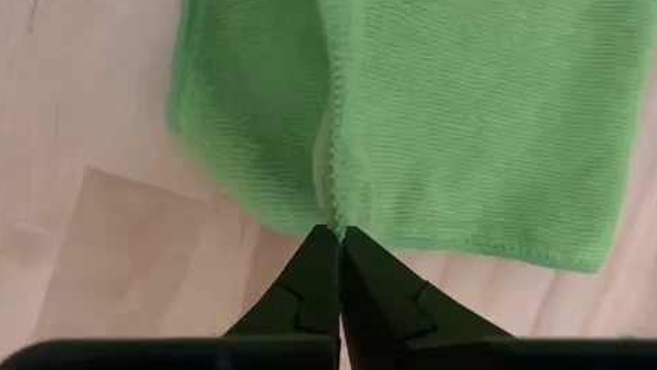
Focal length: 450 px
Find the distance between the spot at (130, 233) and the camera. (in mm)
around 162 millimetres

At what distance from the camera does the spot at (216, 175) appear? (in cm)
around 16.5 centimetres

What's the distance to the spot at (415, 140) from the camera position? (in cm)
around 17.9 centimetres

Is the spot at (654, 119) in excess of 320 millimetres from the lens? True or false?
false

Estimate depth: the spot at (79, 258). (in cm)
around 15.8 centimetres

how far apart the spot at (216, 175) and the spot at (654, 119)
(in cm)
around 20.1 centimetres

